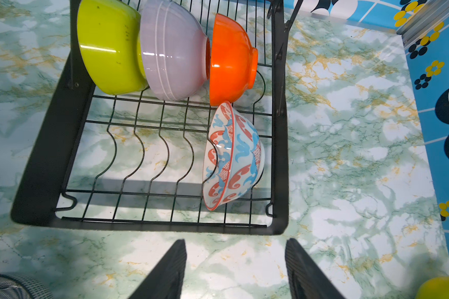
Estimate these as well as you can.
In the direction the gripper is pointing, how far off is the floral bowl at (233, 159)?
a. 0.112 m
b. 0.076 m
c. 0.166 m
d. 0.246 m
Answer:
b. 0.076 m
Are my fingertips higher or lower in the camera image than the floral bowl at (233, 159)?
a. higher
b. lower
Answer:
b. lower
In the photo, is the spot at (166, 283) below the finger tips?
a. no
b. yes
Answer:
b. yes
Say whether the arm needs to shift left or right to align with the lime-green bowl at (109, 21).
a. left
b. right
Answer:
a. left
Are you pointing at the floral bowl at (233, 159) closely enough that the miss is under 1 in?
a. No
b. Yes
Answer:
b. Yes
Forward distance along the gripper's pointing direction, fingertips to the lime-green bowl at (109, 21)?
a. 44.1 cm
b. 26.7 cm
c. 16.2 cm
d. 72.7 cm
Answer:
c. 16.2 cm
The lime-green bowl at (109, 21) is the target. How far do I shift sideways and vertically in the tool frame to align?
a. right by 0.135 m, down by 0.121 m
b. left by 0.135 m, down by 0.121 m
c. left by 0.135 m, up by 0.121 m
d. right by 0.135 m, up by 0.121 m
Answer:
c. left by 0.135 m, up by 0.121 m
